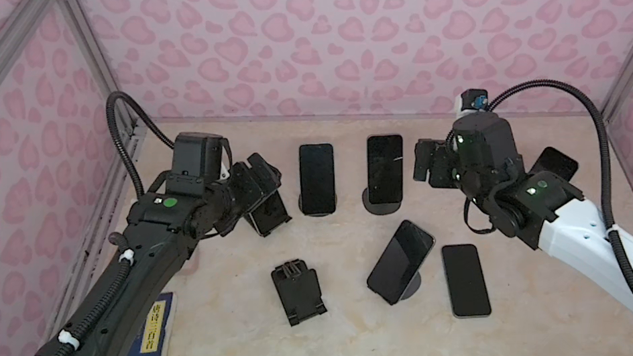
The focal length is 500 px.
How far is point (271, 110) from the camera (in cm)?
124.6
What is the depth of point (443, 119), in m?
1.237
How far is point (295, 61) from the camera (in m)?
1.137
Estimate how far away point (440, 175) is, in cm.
73.4
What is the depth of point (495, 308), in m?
0.922
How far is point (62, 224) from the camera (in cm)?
100.2
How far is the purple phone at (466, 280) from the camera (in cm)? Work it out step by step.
Actual size ≈ 14.3 cm
Endpoints: (458, 243), (473, 316)
Apparent size = sqrt((473 - 458)^2 + (316 - 243)^2) = 75 px
Distance = focal length * actual size / apparent size = 500 * 14.3 / 75 = 95.3 cm
